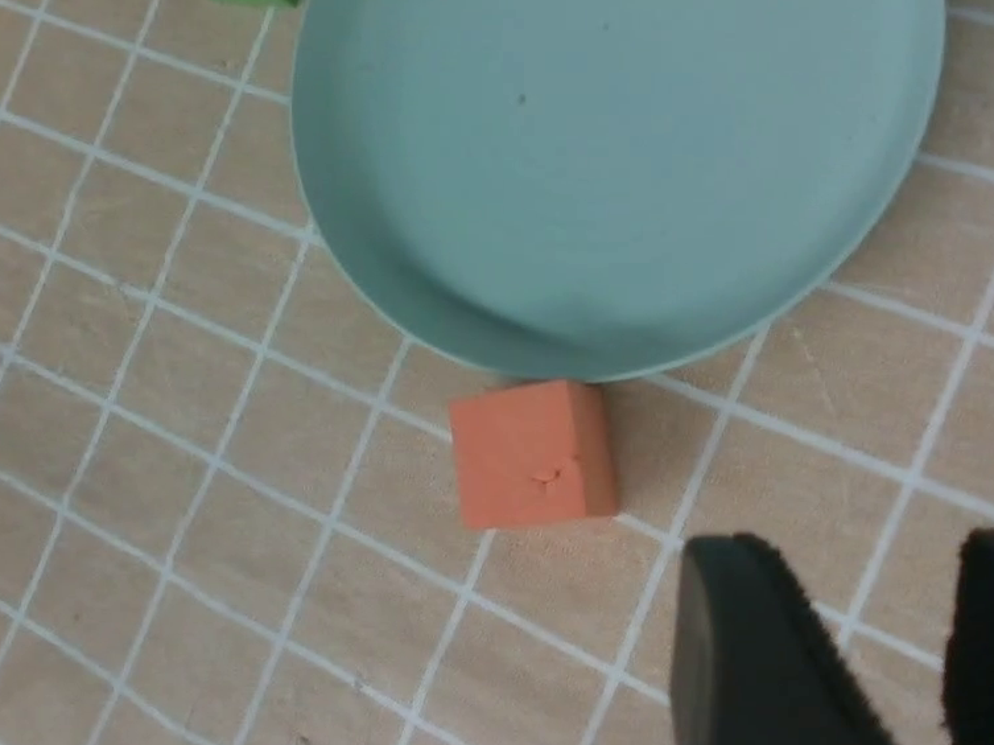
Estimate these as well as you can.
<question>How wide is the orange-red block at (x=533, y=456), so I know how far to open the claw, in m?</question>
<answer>Roughly 0.043 m</answer>
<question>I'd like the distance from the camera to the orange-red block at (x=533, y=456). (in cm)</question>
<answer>Roughly 31.3 cm</answer>
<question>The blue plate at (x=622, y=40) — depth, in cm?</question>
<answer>Roughly 35.6 cm</answer>
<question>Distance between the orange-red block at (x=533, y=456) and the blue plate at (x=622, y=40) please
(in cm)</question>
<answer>Roughly 13.0 cm</answer>
